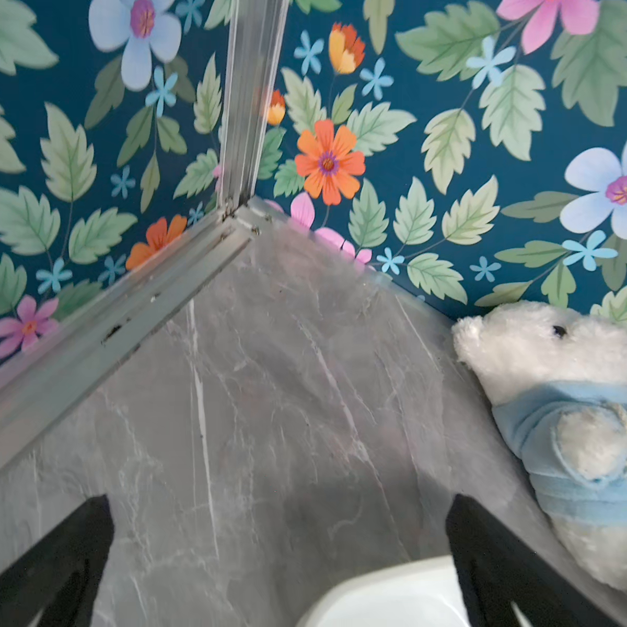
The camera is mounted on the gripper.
(1) The white plush bear at (572, 411) sits on which side of the fingers, left or right?
Solution: Should be right.
(2) Please tell me the depth of the white plush bear at (572, 411) as seen from the camera.
Solution: About 23.0 centimetres.
